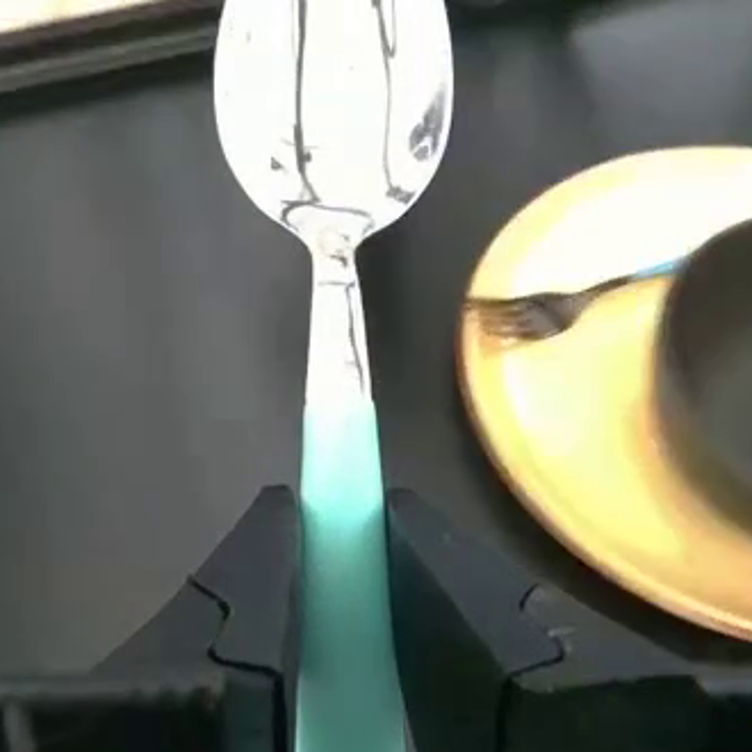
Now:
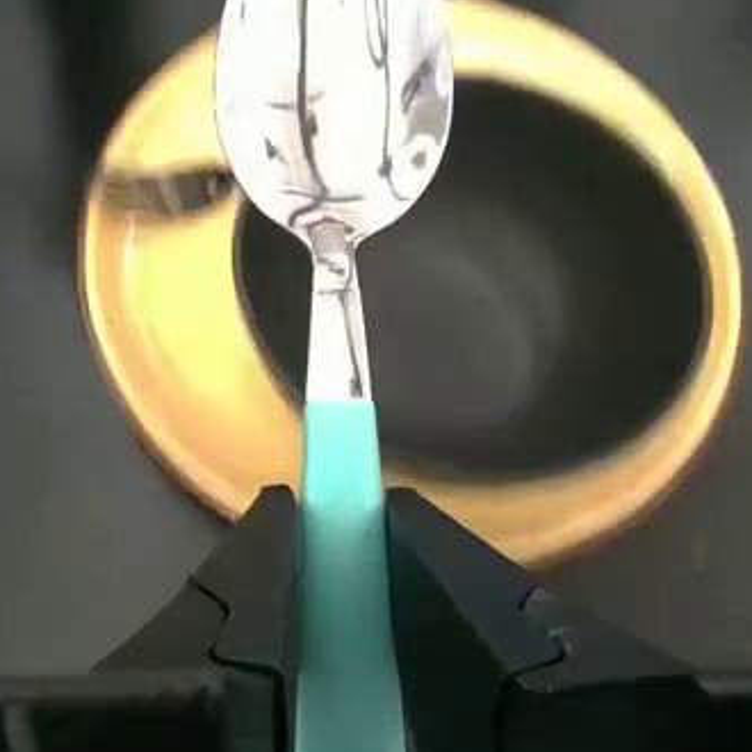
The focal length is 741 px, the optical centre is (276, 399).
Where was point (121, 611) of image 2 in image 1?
hidden
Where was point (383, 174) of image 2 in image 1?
moved
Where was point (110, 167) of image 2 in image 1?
[483, 294]
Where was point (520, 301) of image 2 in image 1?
out of view
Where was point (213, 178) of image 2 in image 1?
[568, 303]
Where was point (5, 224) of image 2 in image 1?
[382, 342]
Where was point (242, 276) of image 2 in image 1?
[678, 377]
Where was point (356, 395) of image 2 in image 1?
moved
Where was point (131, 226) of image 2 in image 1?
[505, 342]
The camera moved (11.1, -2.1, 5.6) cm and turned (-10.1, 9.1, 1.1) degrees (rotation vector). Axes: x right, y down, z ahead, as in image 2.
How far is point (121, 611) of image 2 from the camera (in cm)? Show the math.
Same point in image 1: hidden, so can't triangulate
Estimated depth: about 26.6 cm
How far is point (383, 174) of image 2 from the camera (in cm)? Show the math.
Same point in image 1: it moved, so can't triangulate
Estimated depth: about 11.5 cm
